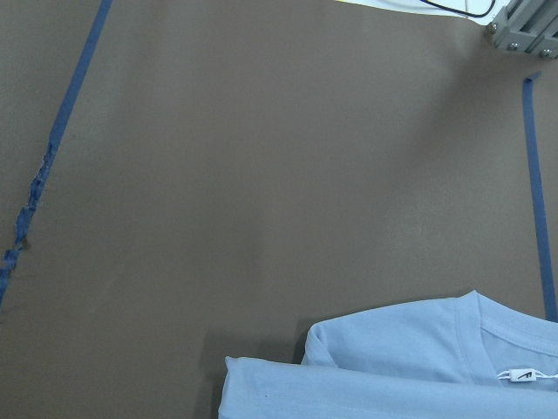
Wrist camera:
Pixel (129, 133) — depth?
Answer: about 32.8 centimetres
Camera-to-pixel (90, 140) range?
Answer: about 32.2 centimetres
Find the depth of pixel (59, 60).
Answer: about 34.6 centimetres
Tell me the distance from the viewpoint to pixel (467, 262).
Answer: about 31.5 centimetres
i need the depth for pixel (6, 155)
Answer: about 31.2 centimetres
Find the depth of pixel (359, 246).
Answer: about 31.2 centimetres
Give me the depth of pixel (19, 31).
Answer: about 35.3 centimetres
